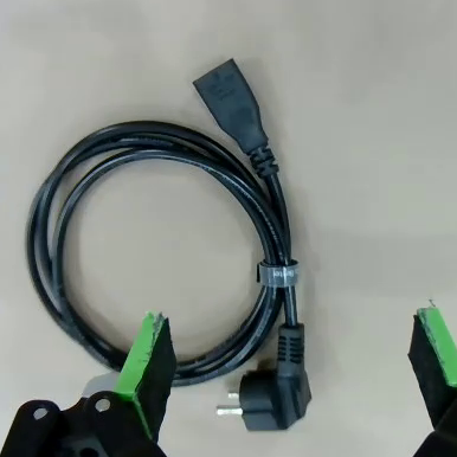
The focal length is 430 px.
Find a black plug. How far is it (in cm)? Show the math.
Location: (274, 397)
Edges: (260, 369), (307, 405)
Span in the image = √((307 − 260)² + (405 − 369)²) = 59 px
Actual span ≈ 3.2 cm
Depth = focal length × actual span ÷ span in the image = 430 × 3.2 ÷ 59 = 23.3 cm
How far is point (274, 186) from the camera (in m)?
0.21
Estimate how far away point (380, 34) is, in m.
0.21
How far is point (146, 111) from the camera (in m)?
0.21
